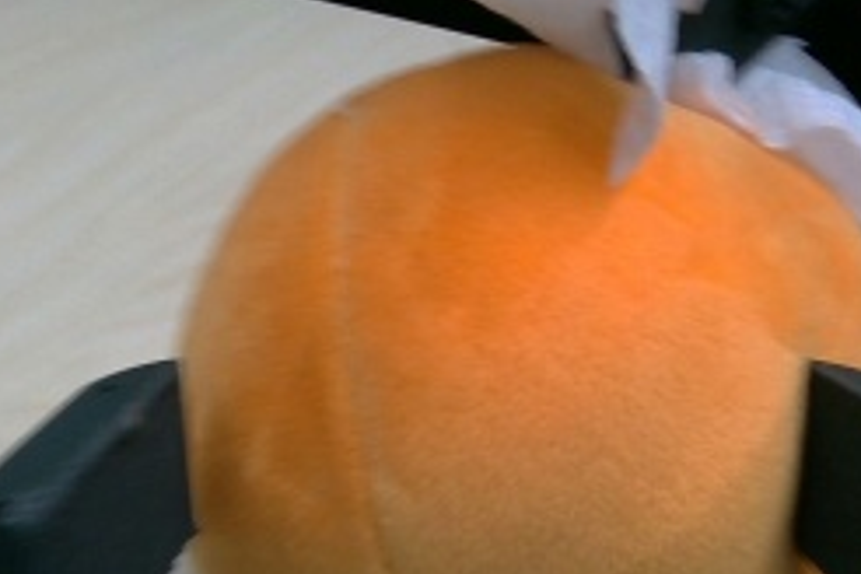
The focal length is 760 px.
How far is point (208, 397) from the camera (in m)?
0.091
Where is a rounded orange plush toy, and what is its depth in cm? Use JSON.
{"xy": [505, 337], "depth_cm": 9.3}
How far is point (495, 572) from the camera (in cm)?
8.7
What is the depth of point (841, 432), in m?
0.083
